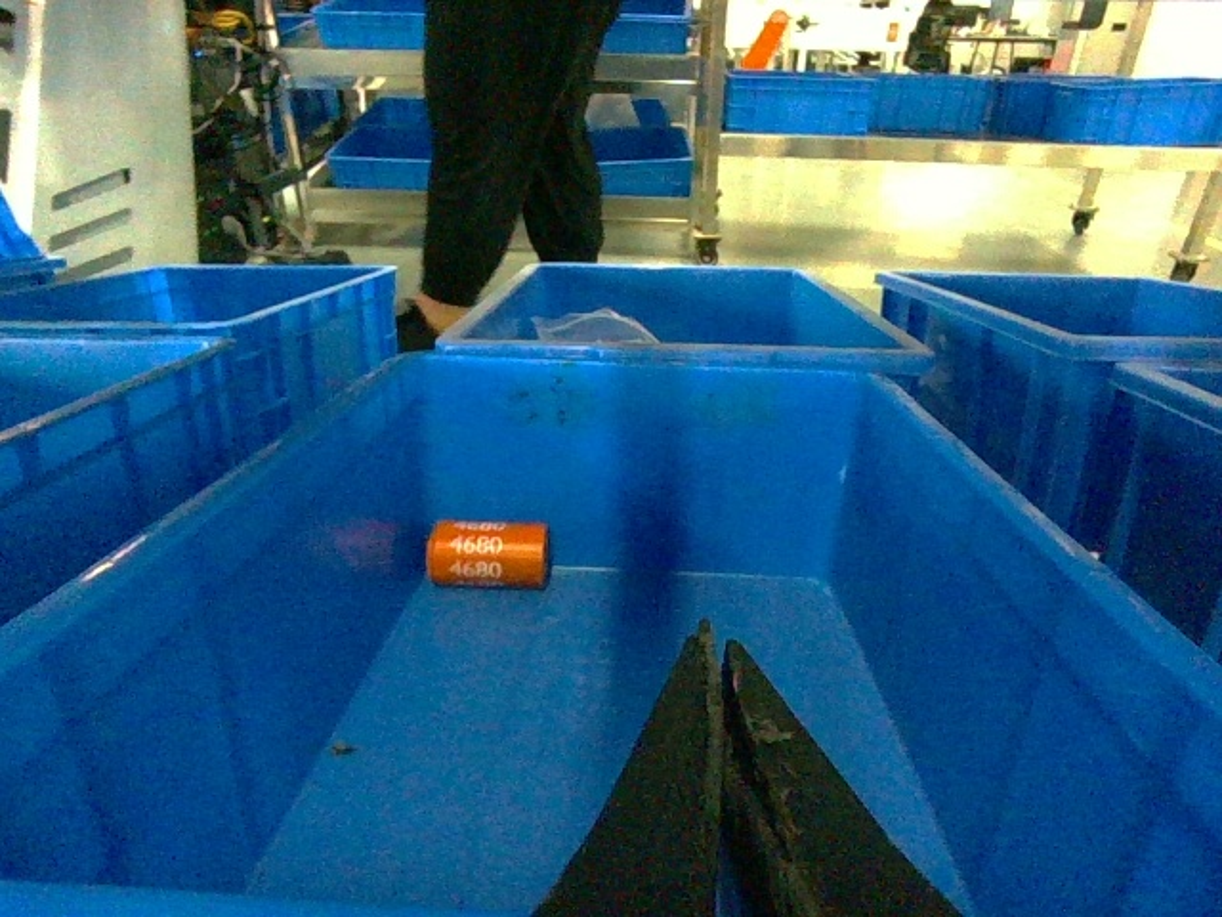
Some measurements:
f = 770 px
(1) How long is the orange cap at pixel (x=489, y=554), as best you can tell?
Solution: 7.9 cm
(2) Estimate how far from the lens the blue crate at pixel (x=1012, y=711) is.
Solution: 28.2 cm
(3) Please work out how wide the orange cap at pixel (x=489, y=554) is.
Solution: 4.4 cm
(4) At what distance from the camera does the orange cap at pixel (x=489, y=554) appear?
Solution: 51.0 cm
